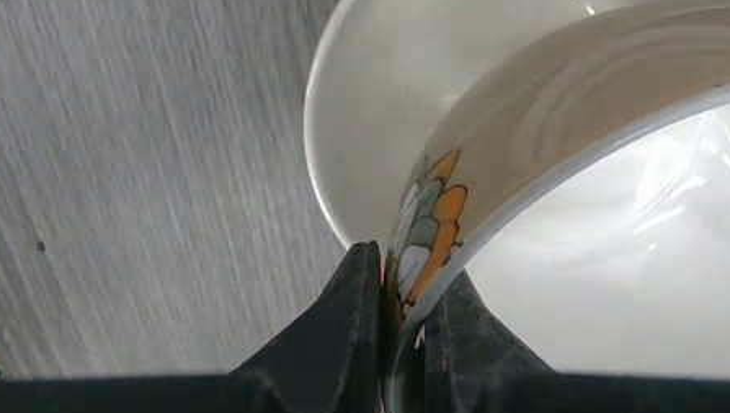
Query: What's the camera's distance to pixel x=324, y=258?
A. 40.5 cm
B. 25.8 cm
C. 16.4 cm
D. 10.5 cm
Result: B. 25.8 cm
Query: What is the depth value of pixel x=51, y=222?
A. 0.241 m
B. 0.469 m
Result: A. 0.241 m
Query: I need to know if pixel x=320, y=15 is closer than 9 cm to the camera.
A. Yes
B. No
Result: B. No
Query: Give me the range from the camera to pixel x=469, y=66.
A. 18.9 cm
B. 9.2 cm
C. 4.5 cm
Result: A. 18.9 cm
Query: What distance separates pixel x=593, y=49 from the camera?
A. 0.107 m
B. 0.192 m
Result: A. 0.107 m
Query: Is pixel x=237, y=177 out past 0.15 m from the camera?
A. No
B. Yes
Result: B. Yes
